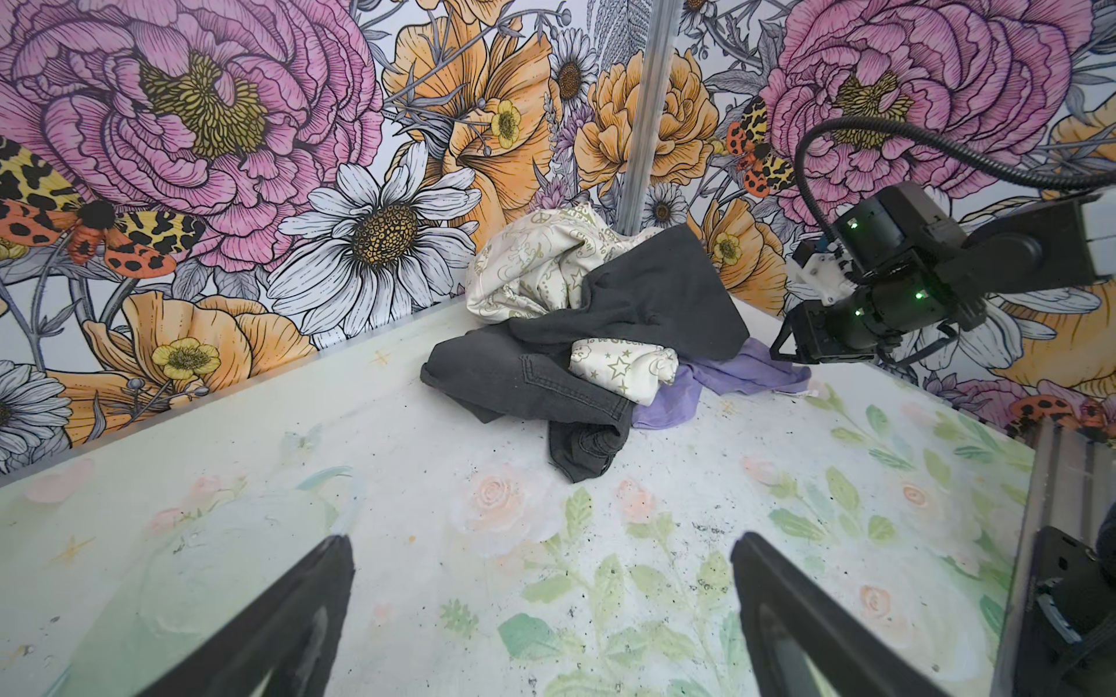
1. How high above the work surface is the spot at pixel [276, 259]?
around 0.130 m
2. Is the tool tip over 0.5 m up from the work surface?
nope
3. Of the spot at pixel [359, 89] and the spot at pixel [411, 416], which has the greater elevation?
the spot at pixel [359, 89]
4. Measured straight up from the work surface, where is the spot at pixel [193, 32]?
around 0.355 m
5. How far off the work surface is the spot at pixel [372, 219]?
around 0.150 m
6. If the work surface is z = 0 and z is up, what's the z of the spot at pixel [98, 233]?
around 0.200 m
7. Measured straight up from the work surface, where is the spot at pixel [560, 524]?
around 0.000 m
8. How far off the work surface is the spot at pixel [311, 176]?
around 0.218 m
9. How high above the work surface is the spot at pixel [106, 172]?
around 0.251 m
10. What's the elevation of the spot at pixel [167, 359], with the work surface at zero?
around 0.047 m
